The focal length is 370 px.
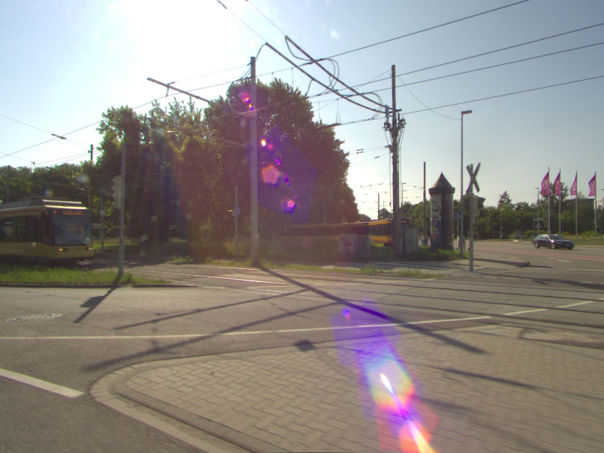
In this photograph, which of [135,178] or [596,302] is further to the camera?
[135,178]

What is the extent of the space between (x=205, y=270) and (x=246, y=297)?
729 cm

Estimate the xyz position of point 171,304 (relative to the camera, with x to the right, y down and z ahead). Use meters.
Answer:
(-2.91, 1.68, 8.33)

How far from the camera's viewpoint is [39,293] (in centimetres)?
1019

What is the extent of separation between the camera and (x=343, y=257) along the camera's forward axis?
2090 cm

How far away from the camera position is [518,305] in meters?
8.19

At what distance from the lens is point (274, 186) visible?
41883 millimetres

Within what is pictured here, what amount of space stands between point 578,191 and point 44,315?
78.2 meters

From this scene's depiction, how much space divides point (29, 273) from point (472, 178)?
1772 centimetres

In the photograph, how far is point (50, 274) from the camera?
1308 cm

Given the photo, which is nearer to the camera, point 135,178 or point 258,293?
point 258,293

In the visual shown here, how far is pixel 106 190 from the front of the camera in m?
37.4

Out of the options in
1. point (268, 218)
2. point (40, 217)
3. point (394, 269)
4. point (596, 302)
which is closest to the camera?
point (596, 302)

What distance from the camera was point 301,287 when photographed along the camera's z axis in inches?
442

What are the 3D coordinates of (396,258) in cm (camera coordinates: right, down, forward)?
(530, 171, 2046)

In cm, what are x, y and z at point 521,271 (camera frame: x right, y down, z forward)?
(967, 191, 1603)

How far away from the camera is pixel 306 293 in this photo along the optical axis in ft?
33.4

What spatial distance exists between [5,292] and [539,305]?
13910mm

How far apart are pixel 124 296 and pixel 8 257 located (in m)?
15.7

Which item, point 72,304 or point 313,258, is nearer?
point 72,304

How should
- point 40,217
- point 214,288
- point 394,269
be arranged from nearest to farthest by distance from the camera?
point 214,288 < point 394,269 < point 40,217

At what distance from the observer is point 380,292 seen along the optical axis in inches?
401

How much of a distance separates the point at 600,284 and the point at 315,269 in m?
10.1
